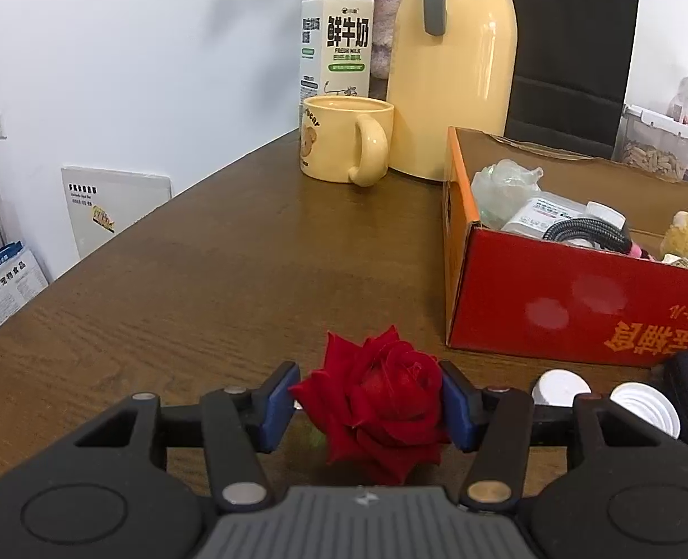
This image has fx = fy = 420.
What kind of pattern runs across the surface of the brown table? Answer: Wood grain
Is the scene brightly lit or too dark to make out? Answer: The scene is brightly lit and easy to make out.
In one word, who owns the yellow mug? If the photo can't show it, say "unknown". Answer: Unknown
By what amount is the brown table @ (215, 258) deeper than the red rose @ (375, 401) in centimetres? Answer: Depth difference is 15.6 centimeters.
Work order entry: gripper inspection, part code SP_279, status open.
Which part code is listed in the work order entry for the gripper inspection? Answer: SP_279
